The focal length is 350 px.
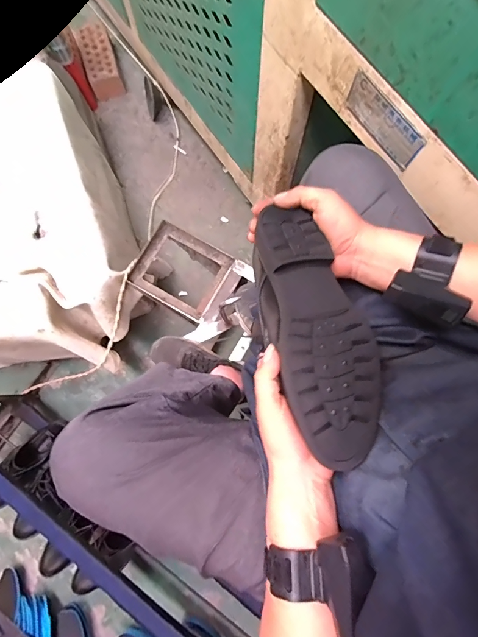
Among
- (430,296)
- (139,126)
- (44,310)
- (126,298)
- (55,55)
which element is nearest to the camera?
(430,296)

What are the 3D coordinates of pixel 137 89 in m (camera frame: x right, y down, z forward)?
(-0.366, -0.826, 1.263)

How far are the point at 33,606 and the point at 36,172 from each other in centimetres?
114.8

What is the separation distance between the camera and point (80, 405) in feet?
3.45

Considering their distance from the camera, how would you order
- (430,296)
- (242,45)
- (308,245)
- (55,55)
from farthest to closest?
(55,55)
(242,45)
(308,245)
(430,296)

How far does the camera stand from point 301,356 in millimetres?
326

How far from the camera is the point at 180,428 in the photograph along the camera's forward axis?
38.5cm

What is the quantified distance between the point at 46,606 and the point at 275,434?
3.534ft

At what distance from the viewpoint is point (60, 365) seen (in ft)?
3.55

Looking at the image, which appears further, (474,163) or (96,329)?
(96,329)

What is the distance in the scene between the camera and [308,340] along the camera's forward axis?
33.4 centimetres

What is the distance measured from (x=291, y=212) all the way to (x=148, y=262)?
580 millimetres

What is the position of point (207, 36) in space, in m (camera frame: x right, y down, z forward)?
(-0.065, -0.582, 0.721)

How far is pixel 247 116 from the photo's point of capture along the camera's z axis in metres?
0.77

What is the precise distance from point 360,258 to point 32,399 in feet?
3.39

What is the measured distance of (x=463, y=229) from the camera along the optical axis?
17.51 inches

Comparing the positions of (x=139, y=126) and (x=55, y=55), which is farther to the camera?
(x=139, y=126)

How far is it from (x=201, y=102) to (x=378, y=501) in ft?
3.26

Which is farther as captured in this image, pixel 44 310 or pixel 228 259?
pixel 228 259

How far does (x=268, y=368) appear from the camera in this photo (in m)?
0.33

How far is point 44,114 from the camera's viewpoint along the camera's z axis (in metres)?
0.92

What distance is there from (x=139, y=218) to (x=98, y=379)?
21.59 inches

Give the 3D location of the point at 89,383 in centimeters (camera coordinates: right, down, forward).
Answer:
(-46.6, 20.3, 109.5)
